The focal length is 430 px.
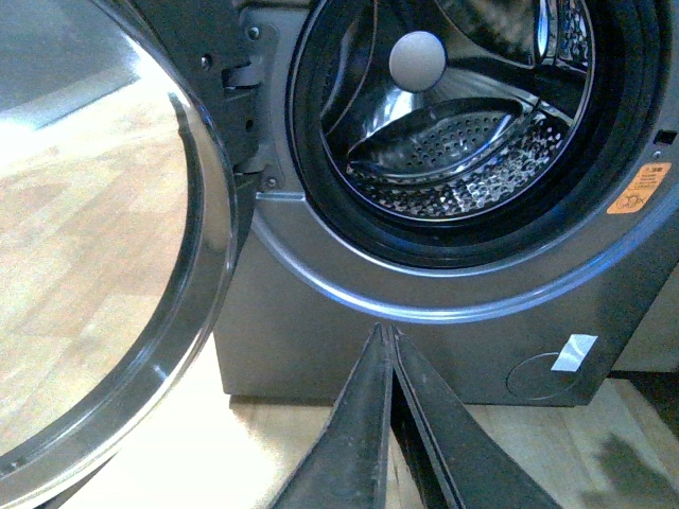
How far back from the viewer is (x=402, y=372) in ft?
0.26

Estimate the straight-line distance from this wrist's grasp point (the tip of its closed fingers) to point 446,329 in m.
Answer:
0.53

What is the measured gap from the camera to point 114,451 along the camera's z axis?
0.28 meters

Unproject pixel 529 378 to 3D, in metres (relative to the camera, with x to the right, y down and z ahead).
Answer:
(0.300, 0.186, 0.663)

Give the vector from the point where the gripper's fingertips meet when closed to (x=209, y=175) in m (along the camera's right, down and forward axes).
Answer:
(-0.104, -0.080, 0.203)

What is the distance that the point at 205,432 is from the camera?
67.8cm

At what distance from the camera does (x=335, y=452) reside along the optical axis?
2.45 inches

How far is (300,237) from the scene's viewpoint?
0.52 metres

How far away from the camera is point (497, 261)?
0.55 metres

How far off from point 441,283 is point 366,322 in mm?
120

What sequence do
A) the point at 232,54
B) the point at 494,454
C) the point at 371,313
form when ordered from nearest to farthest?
the point at 494,454, the point at 232,54, the point at 371,313

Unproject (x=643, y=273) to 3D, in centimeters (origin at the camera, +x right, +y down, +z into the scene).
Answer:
(39.0, 1.7, 53.7)

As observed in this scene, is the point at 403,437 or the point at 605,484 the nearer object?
the point at 403,437

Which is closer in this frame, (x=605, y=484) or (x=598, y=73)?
(x=598, y=73)

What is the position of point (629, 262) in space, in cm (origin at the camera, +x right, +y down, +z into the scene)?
(36.5, 0.3, 52.6)

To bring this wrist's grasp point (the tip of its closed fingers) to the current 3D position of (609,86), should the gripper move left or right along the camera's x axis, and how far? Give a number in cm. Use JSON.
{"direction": "right", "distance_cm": 27.3}

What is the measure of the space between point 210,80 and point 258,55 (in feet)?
0.26

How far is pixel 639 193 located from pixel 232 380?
0.62m

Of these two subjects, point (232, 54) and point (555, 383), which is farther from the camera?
point (555, 383)

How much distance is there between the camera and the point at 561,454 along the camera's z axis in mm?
655

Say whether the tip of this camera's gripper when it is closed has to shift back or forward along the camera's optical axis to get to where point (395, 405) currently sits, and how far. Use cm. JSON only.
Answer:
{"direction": "back", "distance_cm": 2.1}

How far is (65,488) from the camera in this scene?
0.27 meters

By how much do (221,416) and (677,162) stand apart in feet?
2.34

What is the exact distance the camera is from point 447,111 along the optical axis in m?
0.84

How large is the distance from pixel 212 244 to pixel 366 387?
0.939 feet

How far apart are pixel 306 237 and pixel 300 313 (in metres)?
0.12

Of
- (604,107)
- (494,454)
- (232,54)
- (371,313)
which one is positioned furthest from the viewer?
(371,313)
